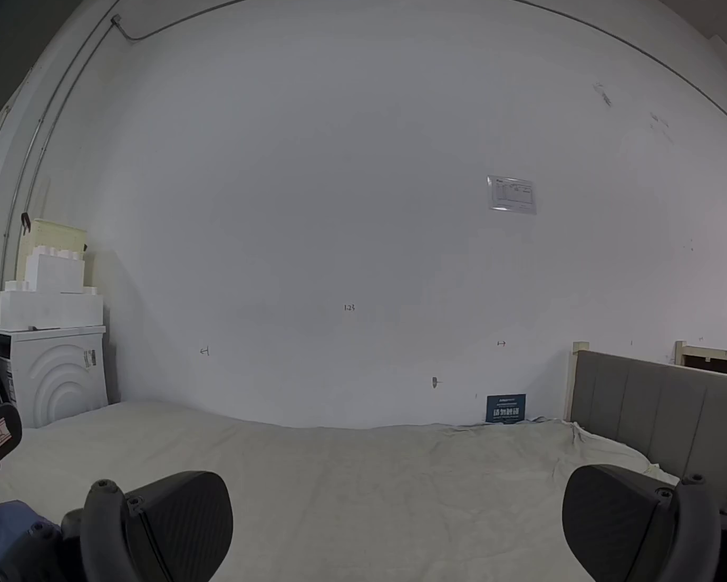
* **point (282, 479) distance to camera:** 25.5in
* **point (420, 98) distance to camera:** 47.8in
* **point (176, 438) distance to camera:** 31.8in
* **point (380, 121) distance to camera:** 47.9in
